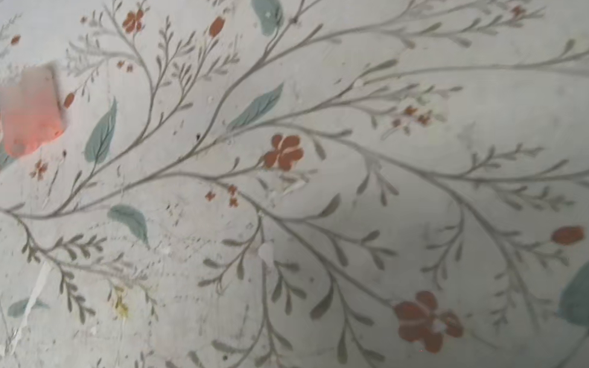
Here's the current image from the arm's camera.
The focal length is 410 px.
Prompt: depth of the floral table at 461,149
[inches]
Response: ~6.3 inches

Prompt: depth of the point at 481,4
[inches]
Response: ~6.8 inches

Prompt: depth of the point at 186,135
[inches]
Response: ~7.0 inches

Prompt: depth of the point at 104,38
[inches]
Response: ~7.8 inches

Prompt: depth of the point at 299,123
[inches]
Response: ~6.7 inches

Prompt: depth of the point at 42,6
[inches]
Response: ~8.3 inches

